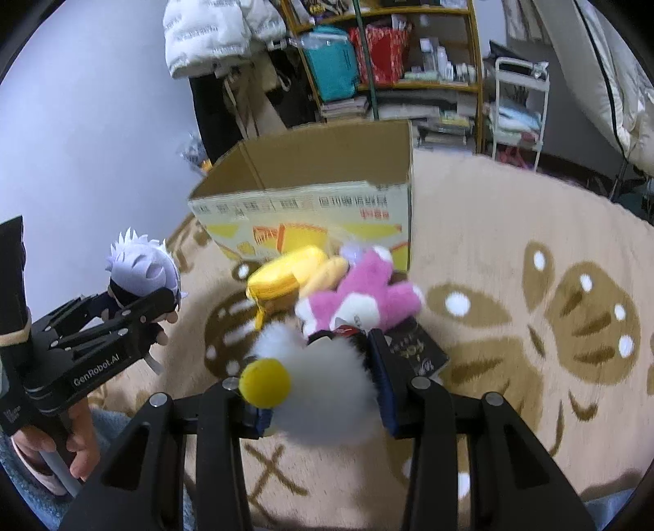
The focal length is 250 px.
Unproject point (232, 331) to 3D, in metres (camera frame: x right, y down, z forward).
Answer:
(-0.110, 0.071, 0.277)

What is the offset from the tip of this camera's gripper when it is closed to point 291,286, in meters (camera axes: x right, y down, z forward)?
(-0.031, -0.024, 0.088)

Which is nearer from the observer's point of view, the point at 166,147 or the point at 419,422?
the point at 419,422

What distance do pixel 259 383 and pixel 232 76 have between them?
1.13 meters

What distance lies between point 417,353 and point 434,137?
40.22 inches

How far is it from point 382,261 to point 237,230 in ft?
0.57

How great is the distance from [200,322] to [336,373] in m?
0.27

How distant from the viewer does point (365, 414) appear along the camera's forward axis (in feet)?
0.27

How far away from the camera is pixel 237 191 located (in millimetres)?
342

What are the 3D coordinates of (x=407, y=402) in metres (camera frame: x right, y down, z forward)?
(0.026, 0.041, 0.069)

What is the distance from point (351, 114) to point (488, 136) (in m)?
0.58

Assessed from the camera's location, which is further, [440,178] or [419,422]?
[440,178]

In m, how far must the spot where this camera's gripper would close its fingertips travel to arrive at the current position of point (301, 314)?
0.09

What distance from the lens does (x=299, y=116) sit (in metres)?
1.03

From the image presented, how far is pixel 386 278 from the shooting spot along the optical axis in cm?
19.7

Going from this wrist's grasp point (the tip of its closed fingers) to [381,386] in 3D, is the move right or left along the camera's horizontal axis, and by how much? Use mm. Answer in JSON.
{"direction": "right", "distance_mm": 19}

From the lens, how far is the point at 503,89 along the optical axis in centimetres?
61.1

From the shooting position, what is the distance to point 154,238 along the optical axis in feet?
3.39

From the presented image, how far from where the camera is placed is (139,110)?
734 mm

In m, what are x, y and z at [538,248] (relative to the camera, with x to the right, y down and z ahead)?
(0.261, -0.027, 0.228)

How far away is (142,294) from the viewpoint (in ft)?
0.52

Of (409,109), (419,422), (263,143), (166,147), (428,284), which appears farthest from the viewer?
(166,147)

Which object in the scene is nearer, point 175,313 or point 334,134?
point 175,313

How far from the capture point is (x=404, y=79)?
29.08 inches

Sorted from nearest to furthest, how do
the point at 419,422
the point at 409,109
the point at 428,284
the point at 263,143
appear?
1. the point at 419,422
2. the point at 428,284
3. the point at 263,143
4. the point at 409,109

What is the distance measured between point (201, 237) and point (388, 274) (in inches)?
14.55

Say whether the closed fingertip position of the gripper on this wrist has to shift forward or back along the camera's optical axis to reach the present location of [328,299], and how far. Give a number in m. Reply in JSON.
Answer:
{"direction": "forward", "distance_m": 0.077}
